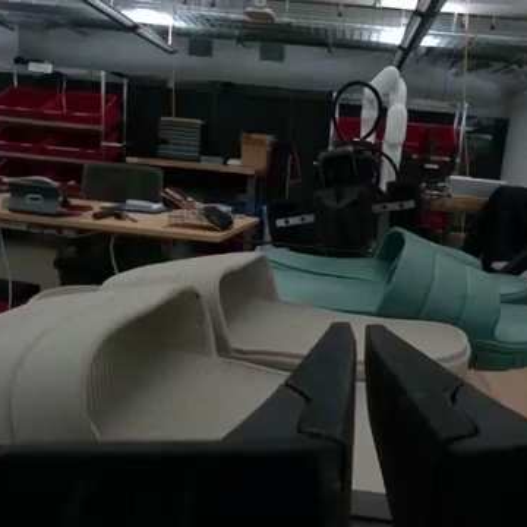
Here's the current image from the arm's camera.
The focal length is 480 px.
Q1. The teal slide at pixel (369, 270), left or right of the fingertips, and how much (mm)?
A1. 41 millimeters to the right

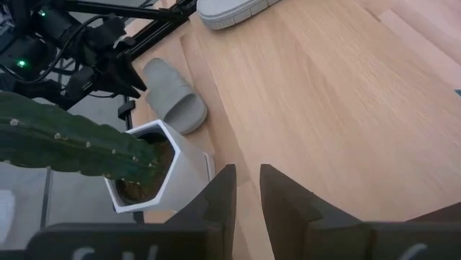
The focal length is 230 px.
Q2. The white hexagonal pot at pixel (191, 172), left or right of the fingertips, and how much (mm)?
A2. 66 millimeters to the left

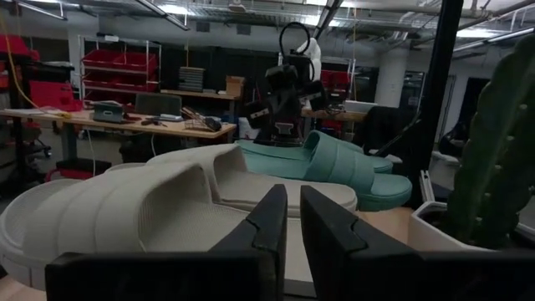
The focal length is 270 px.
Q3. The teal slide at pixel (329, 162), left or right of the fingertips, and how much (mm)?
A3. 64 millimeters to the right

